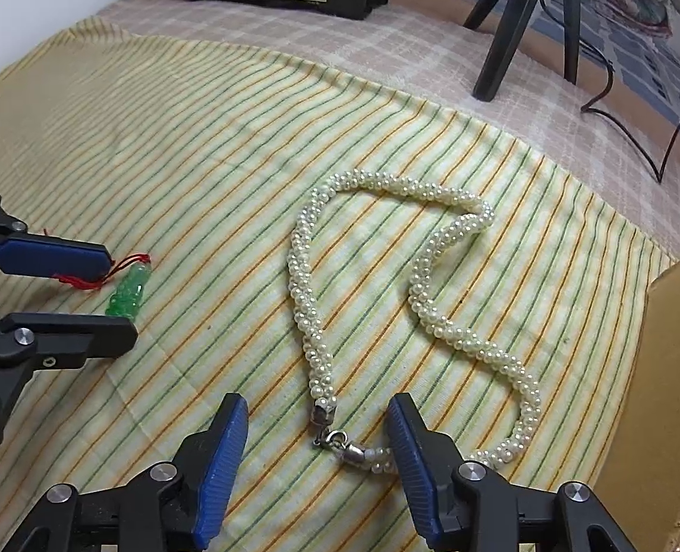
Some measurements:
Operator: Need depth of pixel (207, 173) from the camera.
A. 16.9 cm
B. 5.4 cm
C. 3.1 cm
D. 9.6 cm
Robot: A.
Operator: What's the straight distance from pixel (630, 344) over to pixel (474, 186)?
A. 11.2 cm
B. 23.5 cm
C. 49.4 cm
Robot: A.
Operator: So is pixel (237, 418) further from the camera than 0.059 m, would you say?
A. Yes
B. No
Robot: A.
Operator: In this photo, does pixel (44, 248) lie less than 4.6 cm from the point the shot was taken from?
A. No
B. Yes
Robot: A.
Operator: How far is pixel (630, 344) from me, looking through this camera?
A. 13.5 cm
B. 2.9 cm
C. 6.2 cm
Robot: A.
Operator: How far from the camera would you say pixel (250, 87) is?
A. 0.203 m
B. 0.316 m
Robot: A.
